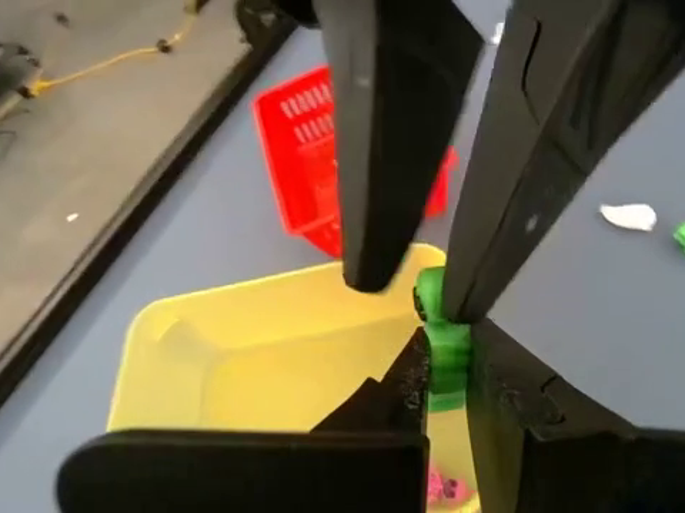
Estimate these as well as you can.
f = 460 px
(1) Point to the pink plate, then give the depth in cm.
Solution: I can't see the pink plate here.
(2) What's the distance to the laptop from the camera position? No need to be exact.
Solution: There isn't a laptop in this view.
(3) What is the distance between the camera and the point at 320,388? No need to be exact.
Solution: 29 cm
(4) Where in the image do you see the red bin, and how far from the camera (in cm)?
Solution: 297,128, 39 cm
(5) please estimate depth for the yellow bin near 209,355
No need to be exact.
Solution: 32 cm
